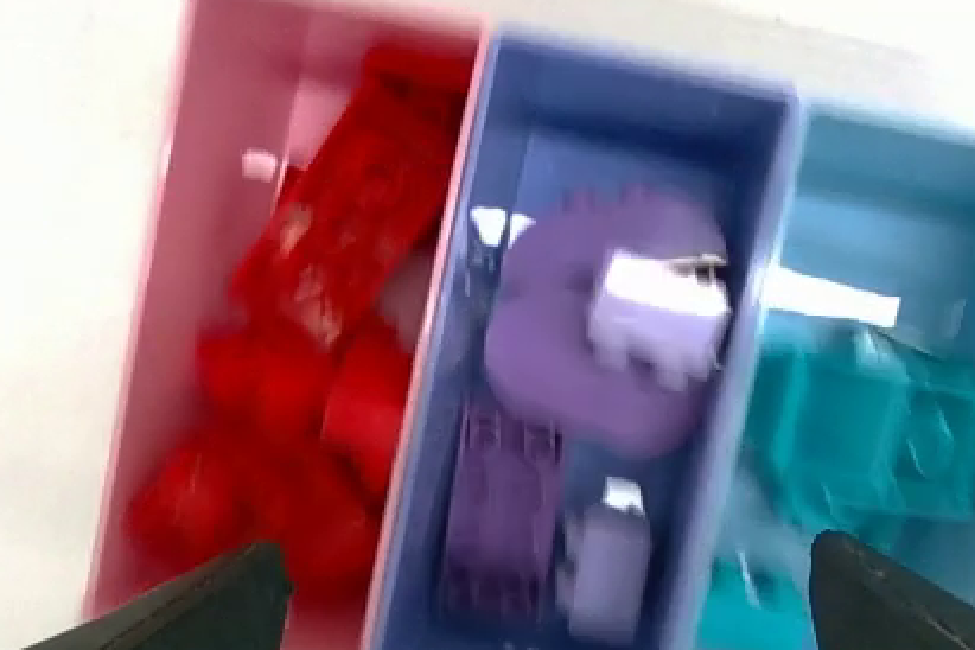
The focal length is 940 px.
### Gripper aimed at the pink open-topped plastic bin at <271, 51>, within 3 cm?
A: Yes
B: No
B

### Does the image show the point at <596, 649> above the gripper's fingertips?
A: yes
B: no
B

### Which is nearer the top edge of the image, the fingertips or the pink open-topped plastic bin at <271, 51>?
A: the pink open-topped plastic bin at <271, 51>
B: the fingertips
A

